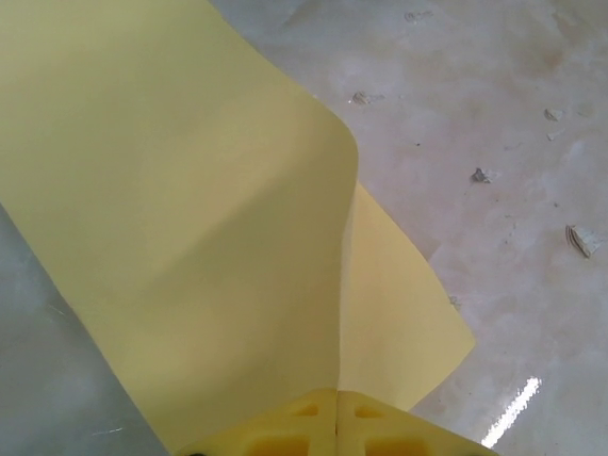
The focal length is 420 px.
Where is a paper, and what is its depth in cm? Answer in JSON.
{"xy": [178, 181], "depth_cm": 12.9}
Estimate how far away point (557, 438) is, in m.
0.128
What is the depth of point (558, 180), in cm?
16.4
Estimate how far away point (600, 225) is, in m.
0.160
